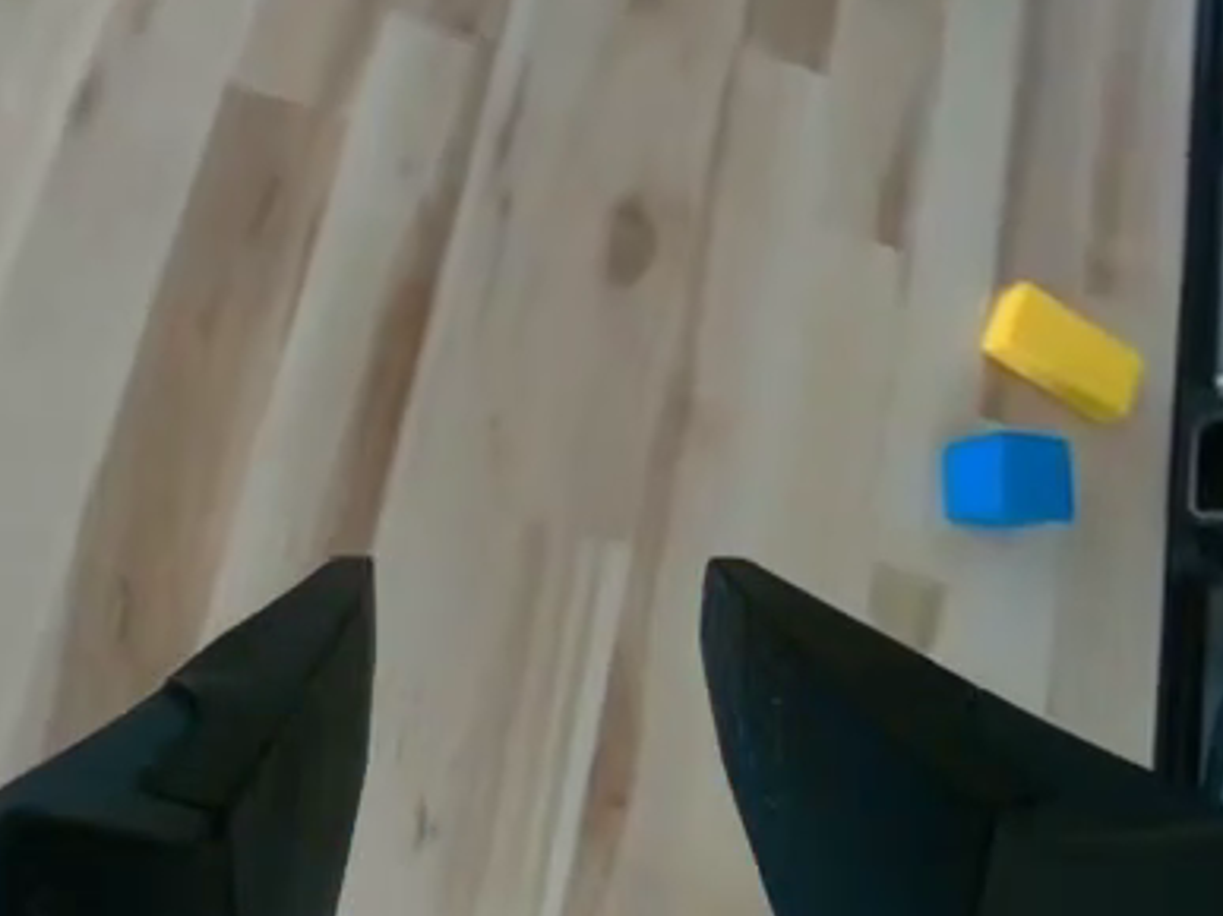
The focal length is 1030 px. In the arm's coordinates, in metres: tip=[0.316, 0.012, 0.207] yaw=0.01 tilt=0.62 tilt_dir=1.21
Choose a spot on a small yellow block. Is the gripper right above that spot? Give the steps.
Small yellow block: pixel (1041, 339)
Going straight down, the gripper lands at: (320, 651)
Error right in the image ≈ 0.279 m
Error up in the image ≈ 0.119 m
Image right, in the arm's axes = (cos(yaw), sin(yaw)) = (cos(0.01), sin(0.01)) = (1.000, 0.010)
Image up, in the arm's axes = (-sin(yaw), cos(yaw)) = (-0.010, 1.000)
Move = error right * image right + error up * image up = 0.279 * (1.000, 0.010) + 0.119 * (-0.010, 1.000) = (0.278, 0.122) m
New position = tip + move = (0.316, 0.012) + (0.278, 0.122) = (0.594, 0.134) m
Length of the move = sqrt(0.278^2 + 0.122^2) = 0.304 m
Lined up (within 0.02 m)? 0.304 >= 0.02, so no
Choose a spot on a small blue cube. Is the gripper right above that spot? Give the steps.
Small blue cube: pixel (1006, 469)
Going straight down, the gripper lands at: (320, 651)
Error right in the image ≈ 0.242 m
Error up in the image ≈ 0.063 m
Image right, in the arm's axes = (cos(yaw), sin(yaw)) = (cos(0.01), sin(0.01)) = (1.000, 0.010)
Image up, in the arm's axes = (-sin(yaw), cos(yaw)) = (-0.010, 1.000)
Move = error right * image right + error up * image up = 0.242 * (1.000, 0.010) + 0.063 * (-0.010, 1.000) = (0.241, 0.065) m
New position = tip + move = (0.316, 0.012) + (0.241, 0.065) = (0.557, 0.077) m
Length of the move = sqrt(0.241^2 + 0.065^2) = 0.250 m
Lined up (within 0.02 m)? 0.250 >= 0.02, so no
